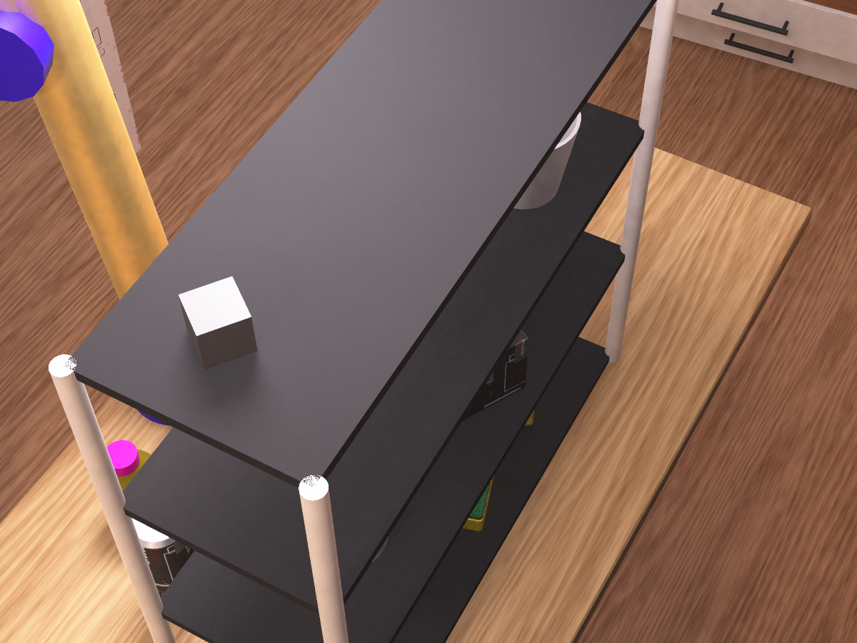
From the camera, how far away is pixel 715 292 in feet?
4.91

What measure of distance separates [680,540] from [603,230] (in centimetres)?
96.3

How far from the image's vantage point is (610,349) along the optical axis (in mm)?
1424

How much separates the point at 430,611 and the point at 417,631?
0.074ft

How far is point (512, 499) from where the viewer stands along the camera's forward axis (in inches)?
52.49

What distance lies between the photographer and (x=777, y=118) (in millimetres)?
2974

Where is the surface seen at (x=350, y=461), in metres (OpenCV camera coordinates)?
(-0.055, 0.098, 0.983)

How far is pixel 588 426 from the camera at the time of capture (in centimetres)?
139.4

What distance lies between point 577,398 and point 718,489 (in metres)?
1.10

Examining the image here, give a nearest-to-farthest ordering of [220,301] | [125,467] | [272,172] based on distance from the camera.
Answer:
[220,301], [272,172], [125,467]

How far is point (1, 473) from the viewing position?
2456 millimetres

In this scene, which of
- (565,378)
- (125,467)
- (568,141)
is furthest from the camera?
(565,378)

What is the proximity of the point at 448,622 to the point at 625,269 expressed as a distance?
0.37 m

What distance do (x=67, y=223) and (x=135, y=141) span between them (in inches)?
9.04

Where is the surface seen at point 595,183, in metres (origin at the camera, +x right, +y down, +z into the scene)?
(0.137, -0.113, 1.143)

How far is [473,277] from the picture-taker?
108.3 centimetres

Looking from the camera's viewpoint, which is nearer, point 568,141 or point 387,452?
point 387,452

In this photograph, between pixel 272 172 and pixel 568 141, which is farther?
pixel 568 141

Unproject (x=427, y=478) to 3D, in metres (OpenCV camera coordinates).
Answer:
(-0.001, 0.130, 1.161)

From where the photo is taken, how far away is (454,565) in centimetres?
129.1

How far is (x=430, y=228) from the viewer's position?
900 millimetres

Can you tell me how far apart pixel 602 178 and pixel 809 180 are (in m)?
1.84

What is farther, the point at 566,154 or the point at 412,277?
the point at 566,154
